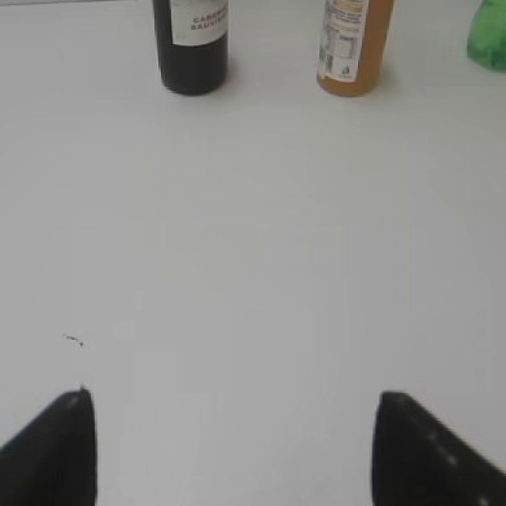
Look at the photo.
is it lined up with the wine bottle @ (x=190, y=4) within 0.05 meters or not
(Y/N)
N
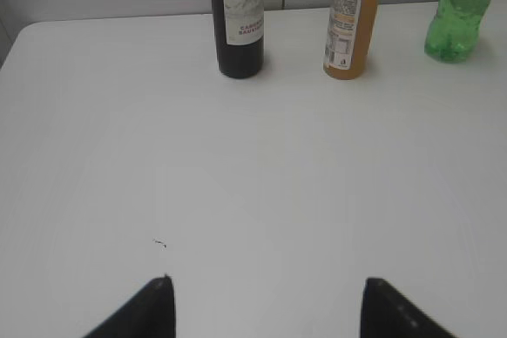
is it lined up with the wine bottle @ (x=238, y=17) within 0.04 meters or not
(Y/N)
N
